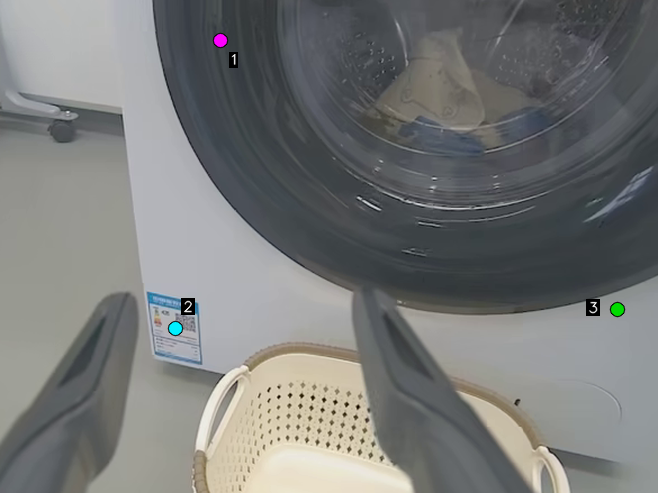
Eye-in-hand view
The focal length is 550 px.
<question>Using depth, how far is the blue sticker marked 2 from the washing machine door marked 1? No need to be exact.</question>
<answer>Approx. 344 millimetres.</answer>
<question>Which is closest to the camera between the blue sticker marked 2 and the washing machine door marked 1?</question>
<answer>The washing machine door.</answer>
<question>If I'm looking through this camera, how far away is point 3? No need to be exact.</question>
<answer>Approx. 499 millimetres.</answer>
